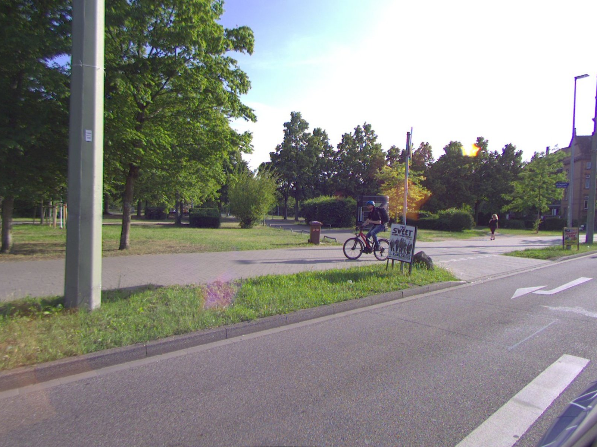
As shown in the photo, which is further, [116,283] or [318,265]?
[318,265]

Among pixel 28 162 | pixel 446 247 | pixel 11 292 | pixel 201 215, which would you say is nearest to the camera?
pixel 11 292

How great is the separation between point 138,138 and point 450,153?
52859 mm

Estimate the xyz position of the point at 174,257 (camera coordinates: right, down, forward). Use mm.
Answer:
(-3233, 846, 9492)

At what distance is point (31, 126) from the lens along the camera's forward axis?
7866 mm

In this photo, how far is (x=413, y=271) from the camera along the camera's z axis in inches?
348

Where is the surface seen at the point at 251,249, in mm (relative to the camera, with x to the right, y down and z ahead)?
(-1551, 815, 12198)

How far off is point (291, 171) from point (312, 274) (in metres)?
36.9

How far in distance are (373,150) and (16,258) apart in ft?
145

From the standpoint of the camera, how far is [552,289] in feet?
27.5

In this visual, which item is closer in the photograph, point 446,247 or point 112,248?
point 112,248

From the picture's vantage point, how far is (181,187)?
37.1 feet

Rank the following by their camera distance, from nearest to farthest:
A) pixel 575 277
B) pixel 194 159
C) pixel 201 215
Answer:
pixel 575 277, pixel 194 159, pixel 201 215

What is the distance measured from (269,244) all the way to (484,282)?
7.17 meters

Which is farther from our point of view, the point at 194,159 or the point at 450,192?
the point at 450,192

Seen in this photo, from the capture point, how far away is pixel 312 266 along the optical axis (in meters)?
8.73

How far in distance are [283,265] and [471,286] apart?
14.2 ft

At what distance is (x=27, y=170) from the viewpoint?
8.64 m

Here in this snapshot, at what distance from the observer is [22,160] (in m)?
8.65

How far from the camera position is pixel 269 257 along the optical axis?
1039 centimetres

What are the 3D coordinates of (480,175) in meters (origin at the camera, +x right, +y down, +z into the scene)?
(29.77, -7.61, 61.85)

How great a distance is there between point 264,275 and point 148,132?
5309 millimetres

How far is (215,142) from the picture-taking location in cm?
1148
